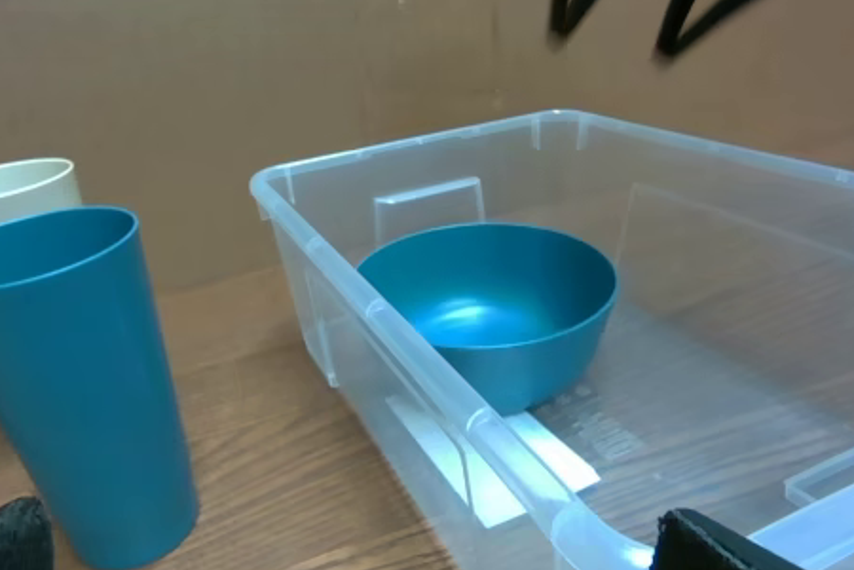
Along the tool axis, the dark blue tall cup at (37, 289) sits beyond the tool tip by 5.4 inches.
Along the tool axis, the container at (761, 407) sits beyond the tool tip by 9.1 inches.
Along the tool axis, the blue bowl at (500, 289) sits beyond the tool tip by 14.0 inches.
Measured against the claw, the blue bowl at (500, 289) lies right.
Relative to the gripper, the dark blue tall cup at (37, 289) is on the left.
Seen from the wrist camera, the container at (761, 407) is offset from the fingertips by 9.5 inches to the right.
